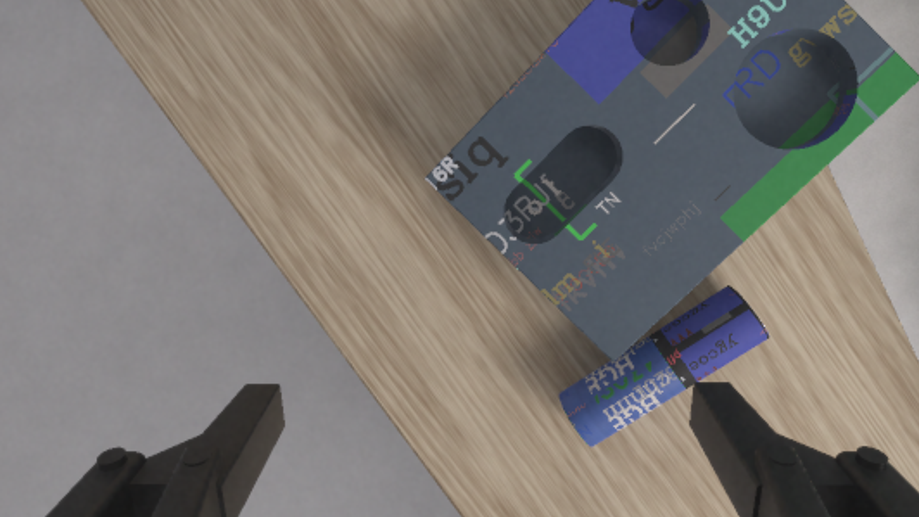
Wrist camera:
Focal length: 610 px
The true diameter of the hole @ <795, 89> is 3.5cm.
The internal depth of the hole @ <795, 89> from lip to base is 1.1cm.
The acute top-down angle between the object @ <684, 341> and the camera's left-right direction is 36°.
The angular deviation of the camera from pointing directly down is 12°.
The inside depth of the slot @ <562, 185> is 1.4cm.
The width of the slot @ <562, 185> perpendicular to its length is 2.0cm.
